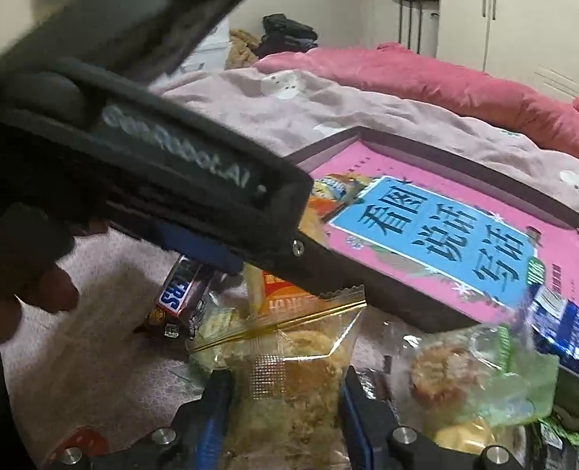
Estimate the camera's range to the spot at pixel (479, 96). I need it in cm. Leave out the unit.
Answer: 57.0
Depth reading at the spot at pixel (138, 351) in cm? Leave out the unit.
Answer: 15.2
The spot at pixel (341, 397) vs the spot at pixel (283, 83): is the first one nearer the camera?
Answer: Yes.
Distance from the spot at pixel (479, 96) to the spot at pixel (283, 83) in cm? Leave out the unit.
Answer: 42.6
